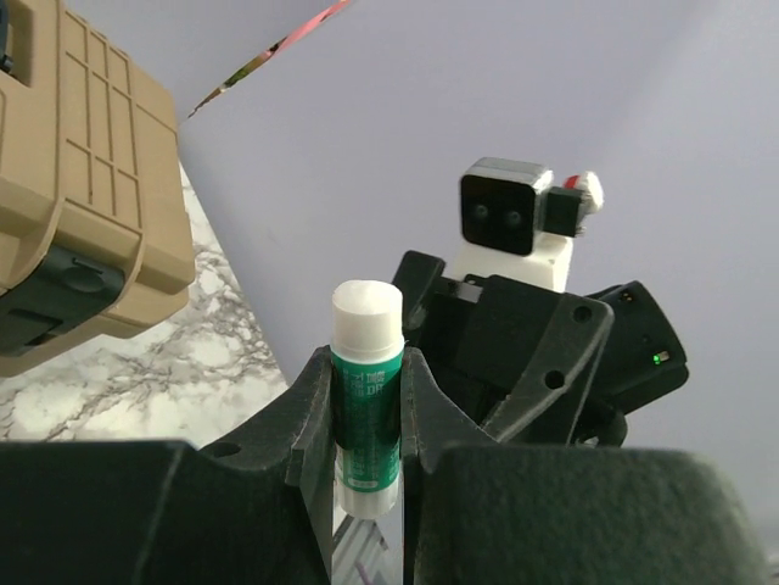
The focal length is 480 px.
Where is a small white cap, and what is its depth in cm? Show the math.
Location: (366, 305)
Opposite edges: (366, 280), (366, 362)
Span in pixels = 362 - 280 = 82 px
Physical span: about 2.0 cm
Depth = focal length * physical span / span in pixels = 480 * 2.0 / 82 = 11.7 cm
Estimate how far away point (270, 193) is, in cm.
81.8
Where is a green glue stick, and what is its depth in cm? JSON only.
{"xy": [366, 346], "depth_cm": 11.6}
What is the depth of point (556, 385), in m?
0.190
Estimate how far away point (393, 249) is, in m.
0.771
